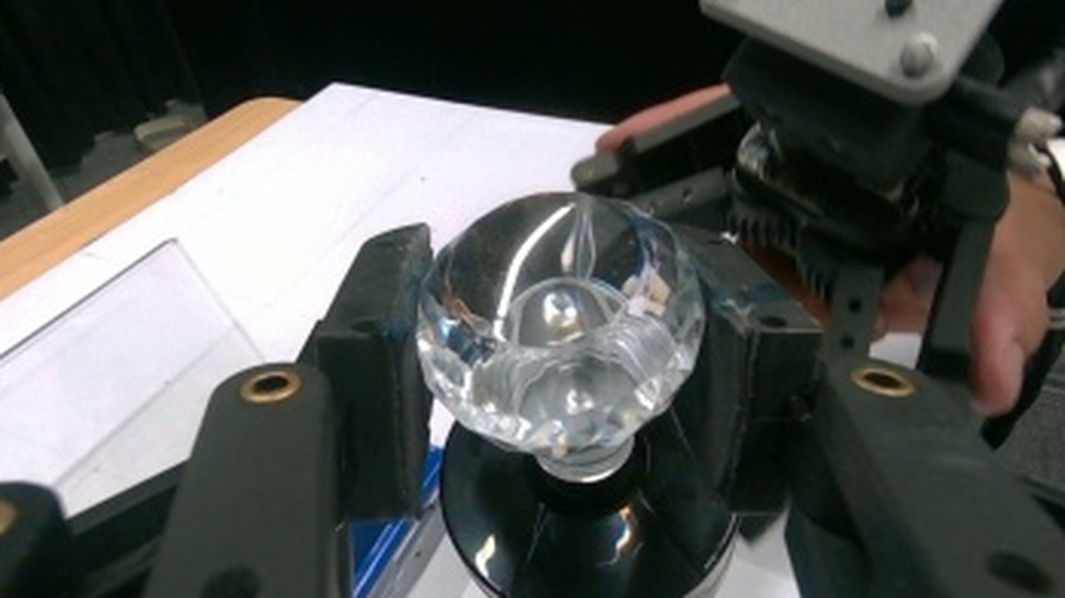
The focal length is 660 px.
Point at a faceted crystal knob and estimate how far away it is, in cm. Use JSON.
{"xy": [559, 300], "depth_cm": 9.3}
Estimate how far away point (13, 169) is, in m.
1.515
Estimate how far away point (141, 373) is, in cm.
25.1
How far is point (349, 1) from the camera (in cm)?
102.5
